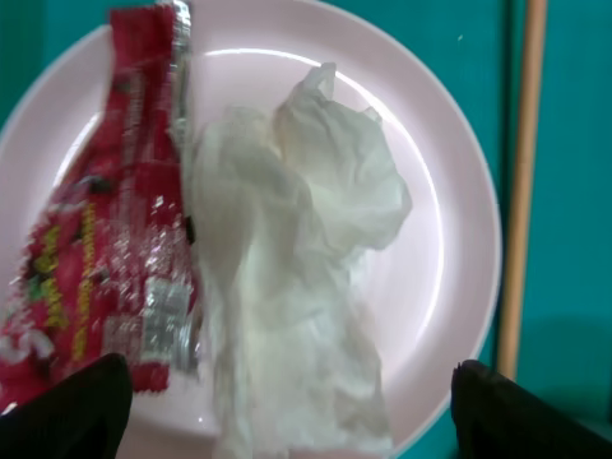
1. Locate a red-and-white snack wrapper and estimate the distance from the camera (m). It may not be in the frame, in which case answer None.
88,281, 0.14 meters
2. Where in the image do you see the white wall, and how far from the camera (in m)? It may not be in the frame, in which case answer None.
None
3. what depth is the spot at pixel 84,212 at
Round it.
Close to 0.13 meters.
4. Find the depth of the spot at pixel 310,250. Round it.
Its depth is about 0.14 meters.
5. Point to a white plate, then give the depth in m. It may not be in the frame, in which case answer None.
445,242, 0.17 meters
